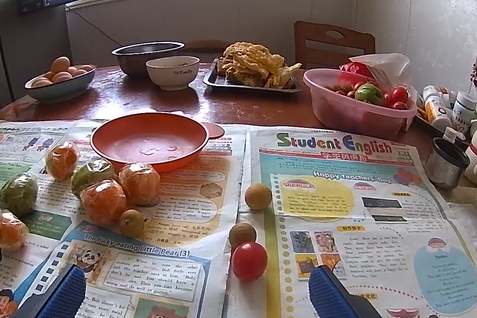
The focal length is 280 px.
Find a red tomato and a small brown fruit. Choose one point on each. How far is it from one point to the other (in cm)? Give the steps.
Red tomato: pixel (249, 261), depth ≈ 19.4 cm
Small brown fruit: pixel (259, 196), depth ≈ 25.4 cm
Offset across the image ≈ 5.0 cm
Depth offset = 25.4 - 19.4 = 6.0 cm
Straight-line distance = √(offset across the image² + depth offset²) = √(5.0² + 6.0²) = 7.8 cm
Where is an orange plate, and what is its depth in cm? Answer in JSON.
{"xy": [166, 141], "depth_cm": 36.9}
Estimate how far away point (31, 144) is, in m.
0.389
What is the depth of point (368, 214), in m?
0.251
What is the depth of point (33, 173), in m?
0.321
